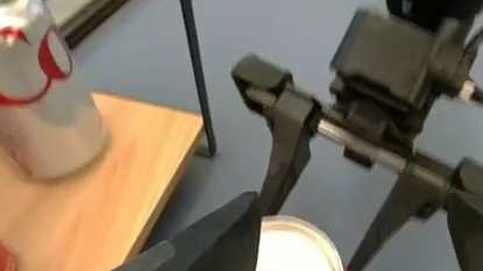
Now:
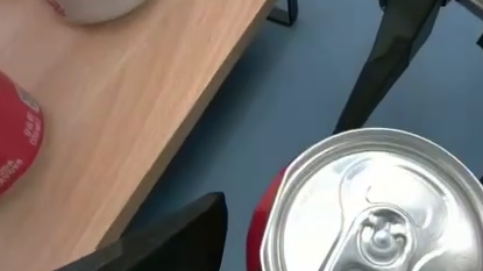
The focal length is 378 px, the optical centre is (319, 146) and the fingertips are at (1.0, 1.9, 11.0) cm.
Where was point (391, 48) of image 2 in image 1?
[279, 169]
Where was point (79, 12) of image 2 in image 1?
[44, 169]
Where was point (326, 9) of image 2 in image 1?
[238, 144]
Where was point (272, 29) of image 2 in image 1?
[199, 162]
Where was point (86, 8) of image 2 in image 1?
[50, 165]
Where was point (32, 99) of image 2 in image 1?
[6, 244]
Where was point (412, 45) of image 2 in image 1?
[294, 166]
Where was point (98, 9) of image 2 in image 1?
[60, 165]
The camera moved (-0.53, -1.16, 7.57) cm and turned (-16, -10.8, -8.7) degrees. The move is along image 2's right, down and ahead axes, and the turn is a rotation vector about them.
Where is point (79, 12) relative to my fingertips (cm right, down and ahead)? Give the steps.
In image 1: (44, 169)
Lens distortion: small
Corrected for the turn = (44, 169) rotated by (16, 10.8, 8.7) degrees = (141, 31)
Disparity in x = 141 − 79 = 62 px
Pixels from centre = 141 − 319 = -178 px
Depth = (focal length × move right − pixels from centre × move ahead) / disparity = (378 × (-0.53) − (-178) × 7.57) / 62 = (-200.34 − (-1347.46)) / 62 = 1147.12 / 62 = 18.5 cm
Right of the camera ≈ -11.9 cm
Down from the camera ≈ -6.7 cm
From the fingertips = (right, down, depth) − fingertips = (-11.9, -6.7, 18.5) − (1.0, 1.9, 11.0) = (-12.9, -8.6, 7.5) cm
Would the fingertips close on that exact spot? no
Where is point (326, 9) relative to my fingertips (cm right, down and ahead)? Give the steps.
In image 1: (238, 144)
Lens distortion: small, but the parallax is too slight for a reliable depth
Estimated depth ≈ 27.6 cm
Right of the camera = (x − centre x) × depth / focal length = (326 − 319) × 27.6 / 378 = 0.5 cm
Down from the camera = (y − centre y) × depth / focal length = (9 − 146) × 27.6 / 378 = -10.0 cm
From the fingertips = (right, down, depth) − fingertips = (0.5, -10.0, 27.6) − (1.0, 1.9, 11.0) = (-0.5, -11.9, 16.6) cm
Would the fingertips close on that exact spot? no
